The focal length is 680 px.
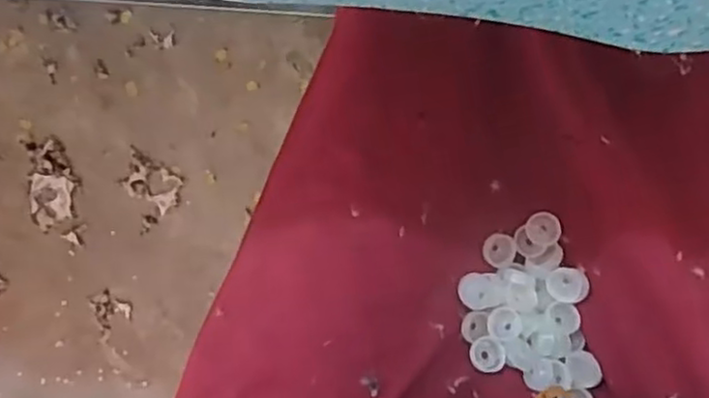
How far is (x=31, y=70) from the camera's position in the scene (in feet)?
3.091

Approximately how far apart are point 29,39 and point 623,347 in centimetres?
89.0

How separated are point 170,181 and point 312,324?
0.693 meters

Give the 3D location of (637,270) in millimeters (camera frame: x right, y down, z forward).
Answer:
(121, 30, 292)

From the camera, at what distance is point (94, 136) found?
3.137ft

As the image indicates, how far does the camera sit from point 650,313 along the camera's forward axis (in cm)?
29.1

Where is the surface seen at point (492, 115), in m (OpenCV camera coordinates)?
(0.068, -0.041, 0.332)

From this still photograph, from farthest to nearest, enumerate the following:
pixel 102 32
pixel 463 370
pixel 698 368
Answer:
1. pixel 102 32
2. pixel 463 370
3. pixel 698 368

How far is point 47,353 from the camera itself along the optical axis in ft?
3.282

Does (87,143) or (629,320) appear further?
(87,143)

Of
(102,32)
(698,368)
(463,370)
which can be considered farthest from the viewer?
(102,32)

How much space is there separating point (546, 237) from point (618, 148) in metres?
0.064

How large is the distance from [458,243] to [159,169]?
2.312 feet

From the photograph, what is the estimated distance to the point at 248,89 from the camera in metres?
0.926

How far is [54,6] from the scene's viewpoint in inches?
35.75

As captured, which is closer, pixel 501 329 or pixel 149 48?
pixel 501 329

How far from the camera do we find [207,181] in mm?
957

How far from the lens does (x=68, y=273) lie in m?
0.982

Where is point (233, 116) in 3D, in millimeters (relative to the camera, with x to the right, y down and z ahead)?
(-168, -116, 938)

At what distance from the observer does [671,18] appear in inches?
6.62

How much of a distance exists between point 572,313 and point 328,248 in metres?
0.125

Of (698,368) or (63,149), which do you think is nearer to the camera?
(698,368)

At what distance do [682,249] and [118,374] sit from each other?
0.879 meters
